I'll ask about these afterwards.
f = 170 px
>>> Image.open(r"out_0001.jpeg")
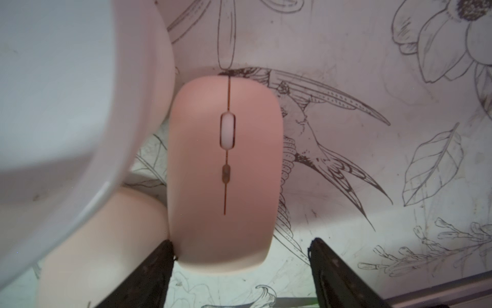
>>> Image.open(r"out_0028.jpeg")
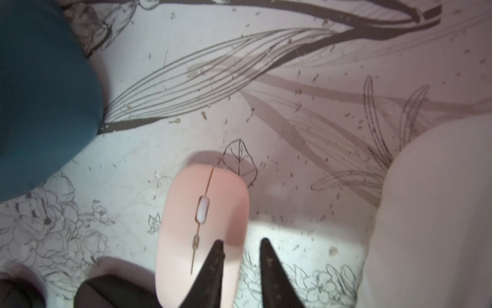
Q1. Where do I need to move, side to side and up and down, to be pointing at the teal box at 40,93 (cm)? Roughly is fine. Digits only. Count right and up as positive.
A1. [-11, 7]

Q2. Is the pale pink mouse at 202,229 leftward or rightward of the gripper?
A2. left

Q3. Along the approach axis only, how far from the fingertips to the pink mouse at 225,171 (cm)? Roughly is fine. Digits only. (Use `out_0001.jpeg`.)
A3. 1

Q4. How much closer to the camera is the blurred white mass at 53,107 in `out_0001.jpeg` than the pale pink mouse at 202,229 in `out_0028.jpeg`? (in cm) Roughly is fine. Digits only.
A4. 4

